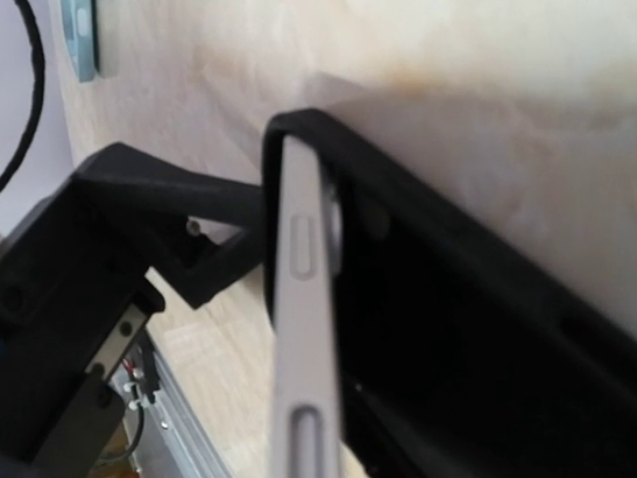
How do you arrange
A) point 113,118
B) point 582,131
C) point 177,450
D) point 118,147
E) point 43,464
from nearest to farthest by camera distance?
point 582,131
point 43,464
point 118,147
point 113,118
point 177,450

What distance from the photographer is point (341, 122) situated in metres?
0.136

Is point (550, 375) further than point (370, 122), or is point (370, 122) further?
point (370, 122)

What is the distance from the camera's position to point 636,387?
0.076 m

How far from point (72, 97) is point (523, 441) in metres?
0.516

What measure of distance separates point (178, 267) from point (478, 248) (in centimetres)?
13.2

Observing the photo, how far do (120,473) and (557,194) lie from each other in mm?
1016

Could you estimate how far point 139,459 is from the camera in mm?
811

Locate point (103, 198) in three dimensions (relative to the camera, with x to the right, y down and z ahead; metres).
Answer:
(-0.073, -0.014, 0.193)

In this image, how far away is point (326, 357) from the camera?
0.233ft

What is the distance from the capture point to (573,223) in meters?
0.087

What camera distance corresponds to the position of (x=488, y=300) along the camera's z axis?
0.101m

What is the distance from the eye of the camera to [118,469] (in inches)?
37.27

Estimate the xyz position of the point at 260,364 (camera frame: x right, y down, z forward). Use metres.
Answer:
(-0.023, 0.050, 0.232)

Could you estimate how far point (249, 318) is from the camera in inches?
9.02

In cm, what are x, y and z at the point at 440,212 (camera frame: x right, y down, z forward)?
(2.2, -0.5, 10.6)

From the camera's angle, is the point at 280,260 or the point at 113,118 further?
the point at 113,118

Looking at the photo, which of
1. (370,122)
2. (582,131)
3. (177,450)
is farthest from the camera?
(177,450)

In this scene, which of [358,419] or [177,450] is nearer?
[358,419]

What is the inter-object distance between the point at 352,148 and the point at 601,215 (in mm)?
56

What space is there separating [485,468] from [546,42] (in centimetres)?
8.0

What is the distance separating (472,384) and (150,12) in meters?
0.210

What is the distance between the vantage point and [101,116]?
0.402m
